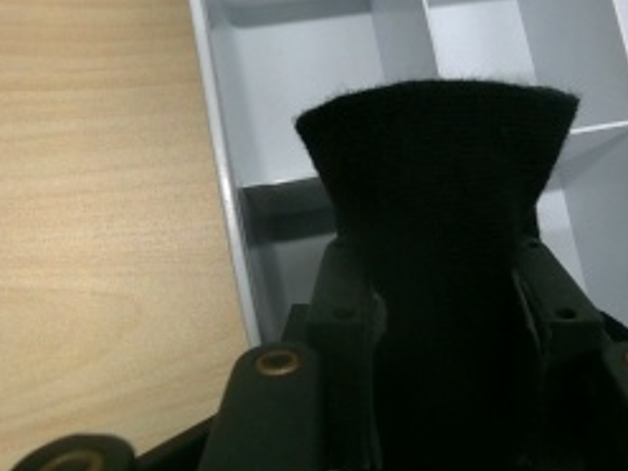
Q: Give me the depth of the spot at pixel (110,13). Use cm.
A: Maybe 20.5 cm.
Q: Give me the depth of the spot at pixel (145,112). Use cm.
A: Maybe 20.2 cm.
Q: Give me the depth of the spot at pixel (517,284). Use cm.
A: Maybe 8.5 cm.
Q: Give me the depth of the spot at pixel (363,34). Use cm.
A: Maybe 20.9 cm.
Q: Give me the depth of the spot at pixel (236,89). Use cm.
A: Maybe 20.1 cm.
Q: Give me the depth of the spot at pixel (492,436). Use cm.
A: Maybe 8.8 cm.
